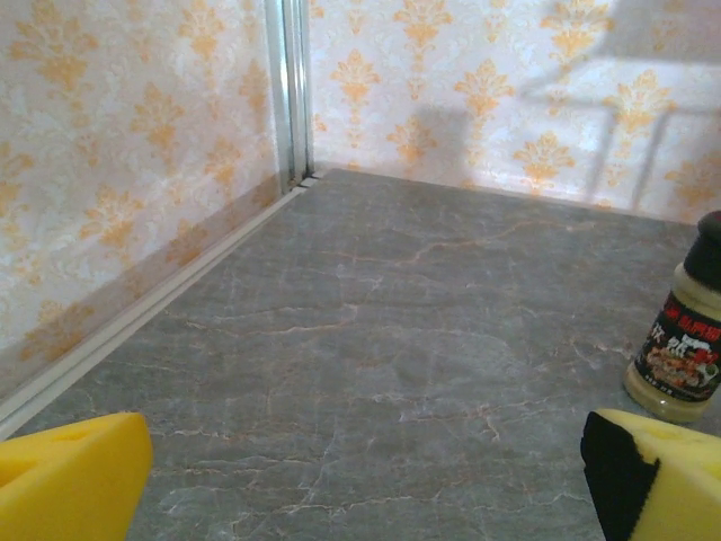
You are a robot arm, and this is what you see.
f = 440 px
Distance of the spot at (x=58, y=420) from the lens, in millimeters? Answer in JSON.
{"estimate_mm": 230}
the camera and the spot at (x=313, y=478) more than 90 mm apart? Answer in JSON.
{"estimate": true}
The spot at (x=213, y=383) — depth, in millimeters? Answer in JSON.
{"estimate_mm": 252}
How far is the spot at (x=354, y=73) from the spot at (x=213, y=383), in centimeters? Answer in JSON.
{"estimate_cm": 38.4}
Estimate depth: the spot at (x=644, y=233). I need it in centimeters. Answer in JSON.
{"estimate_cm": 40.1}
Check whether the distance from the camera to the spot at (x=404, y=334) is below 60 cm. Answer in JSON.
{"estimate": true}
